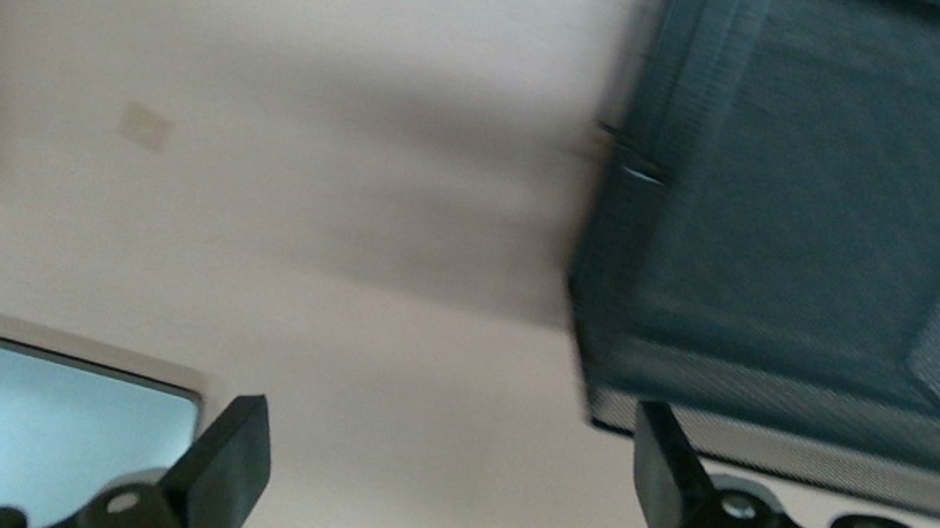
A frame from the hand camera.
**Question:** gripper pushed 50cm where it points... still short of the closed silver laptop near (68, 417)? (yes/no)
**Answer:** no

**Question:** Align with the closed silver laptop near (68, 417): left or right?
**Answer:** left

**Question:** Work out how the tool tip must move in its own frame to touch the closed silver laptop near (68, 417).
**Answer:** 28.9cm left, 13.4cm down, 25.9cm forward

